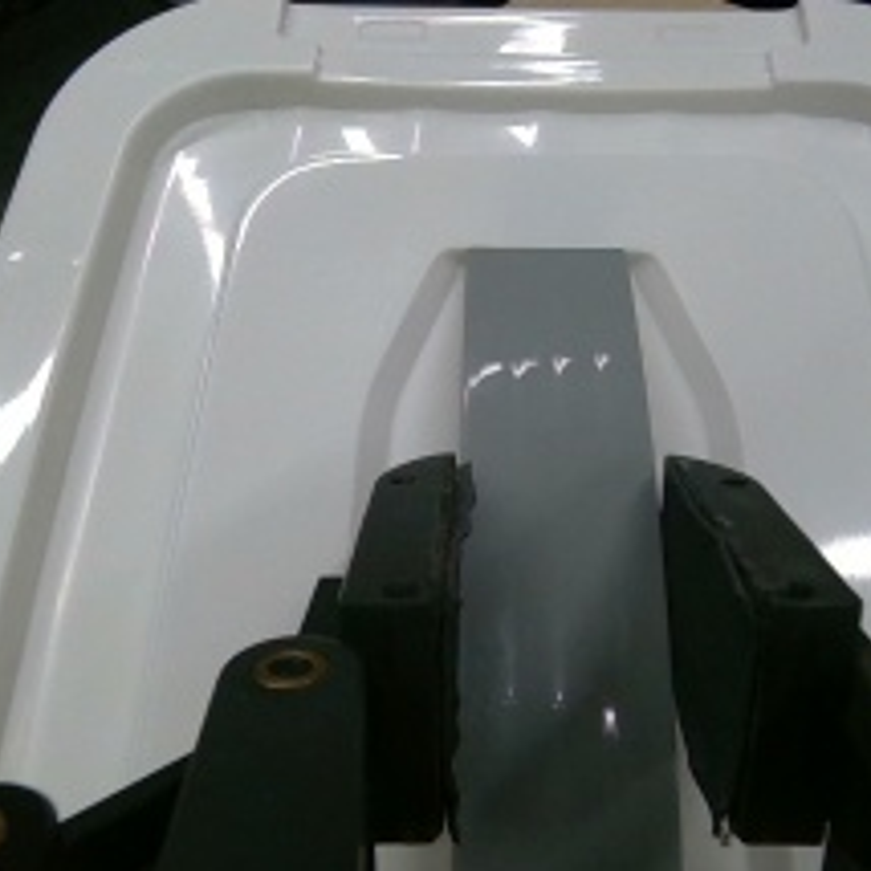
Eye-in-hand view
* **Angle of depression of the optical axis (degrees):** 51 degrees
